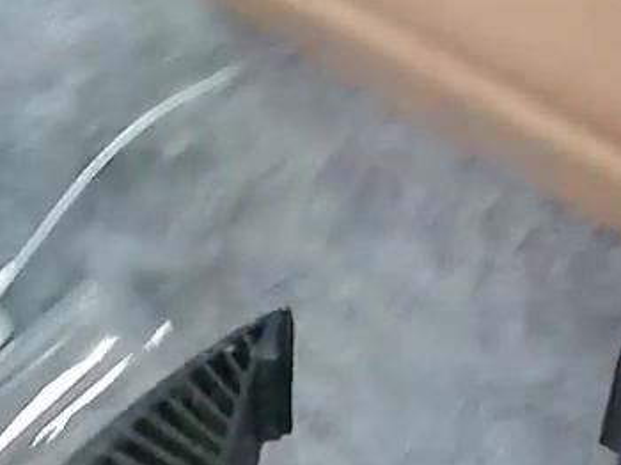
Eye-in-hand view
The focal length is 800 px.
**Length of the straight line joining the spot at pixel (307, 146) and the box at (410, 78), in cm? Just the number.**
5.3

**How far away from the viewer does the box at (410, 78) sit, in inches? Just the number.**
10.2

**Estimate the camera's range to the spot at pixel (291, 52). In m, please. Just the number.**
0.304

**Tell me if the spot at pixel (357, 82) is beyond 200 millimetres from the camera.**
yes

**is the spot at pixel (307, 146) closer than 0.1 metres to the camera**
no

